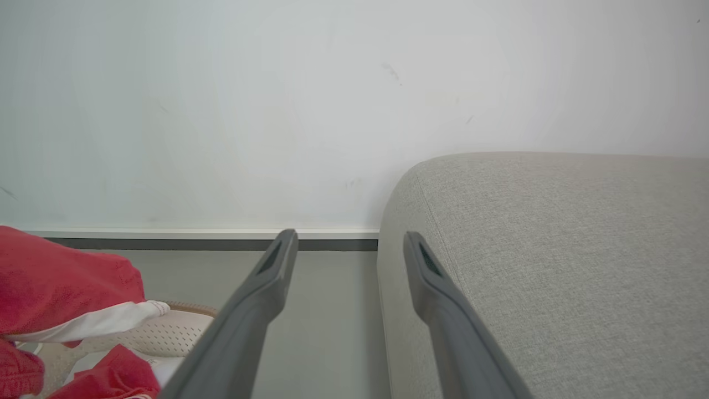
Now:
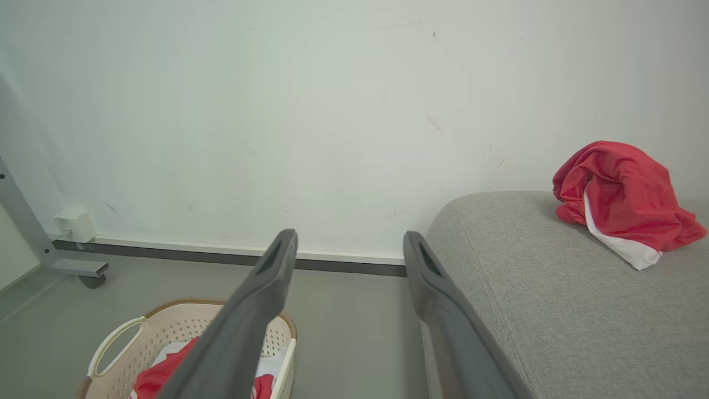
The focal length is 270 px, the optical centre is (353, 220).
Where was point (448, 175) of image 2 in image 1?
[409, 136]
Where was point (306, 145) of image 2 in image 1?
[235, 101]
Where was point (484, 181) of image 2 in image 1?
[450, 141]
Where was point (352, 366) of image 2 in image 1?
[308, 358]
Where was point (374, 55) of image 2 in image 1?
out of view
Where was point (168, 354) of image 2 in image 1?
[77, 372]
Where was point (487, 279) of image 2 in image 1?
[455, 266]
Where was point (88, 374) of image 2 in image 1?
out of view
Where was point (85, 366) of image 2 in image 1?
out of view
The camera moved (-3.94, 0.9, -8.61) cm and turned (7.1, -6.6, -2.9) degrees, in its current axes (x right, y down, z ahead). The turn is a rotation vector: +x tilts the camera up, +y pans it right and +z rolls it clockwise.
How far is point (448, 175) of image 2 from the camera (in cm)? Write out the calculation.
Match in image 1: (409, 136)
Lens distortion: small
Corrected for the turn = (409, 136) rotated by (-7.1, 6.6, 2.9) degrees = (444, 173)
Shift in x = 444 − 448 = -4 px, too small to triangulate
Depth ≈ 61.6 cm
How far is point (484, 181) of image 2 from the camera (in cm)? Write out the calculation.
Match in image 1: (450, 141)
Lens distortion: small
Corrected for the turn = (450, 141) rotated by (-7.1, 6.6, 2.9) degrees = (487, 179)
Shift in x = 487 − 484 = 3 px, too small to triangulate
Depth ≈ 61.1 cm
